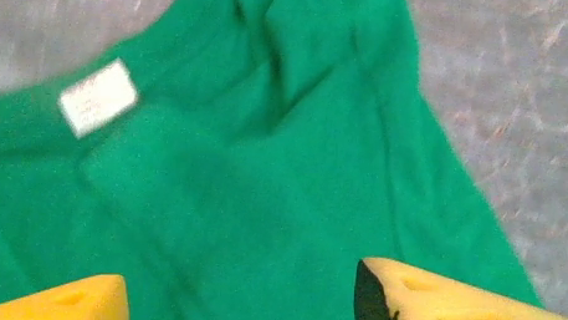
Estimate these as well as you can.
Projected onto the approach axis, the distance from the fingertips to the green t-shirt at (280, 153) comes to 14 centimetres.
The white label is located 15 centimetres from the end effector's fingertips.
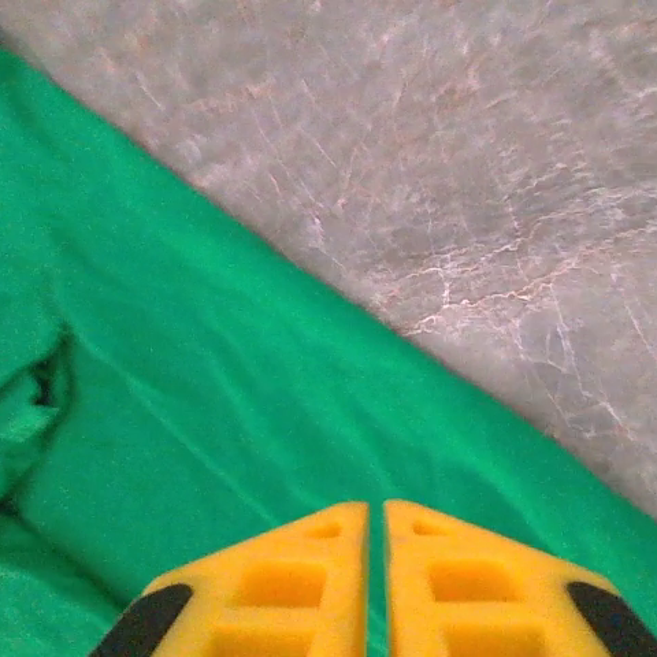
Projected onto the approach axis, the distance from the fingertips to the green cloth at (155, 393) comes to 13 centimetres.
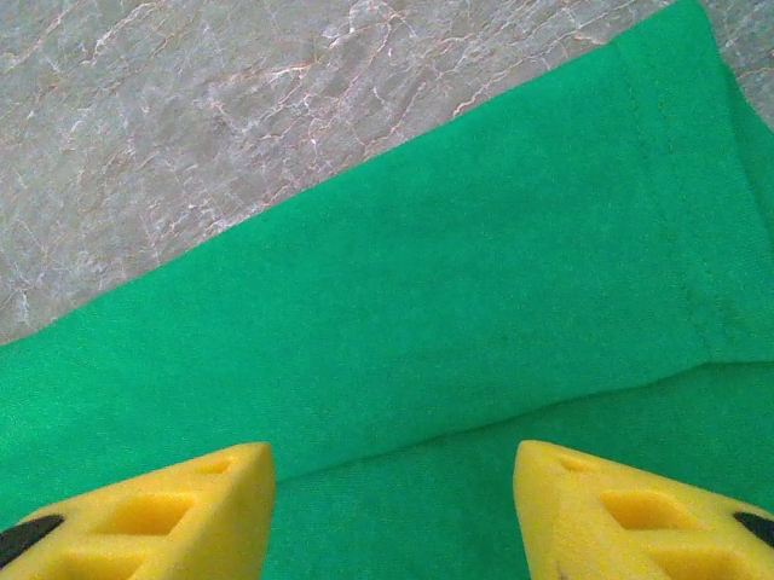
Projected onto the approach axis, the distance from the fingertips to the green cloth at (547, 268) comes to 5 centimetres.
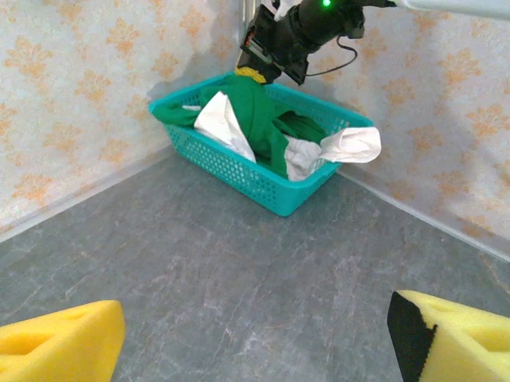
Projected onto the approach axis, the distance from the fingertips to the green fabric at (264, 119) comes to 44 centimetres.
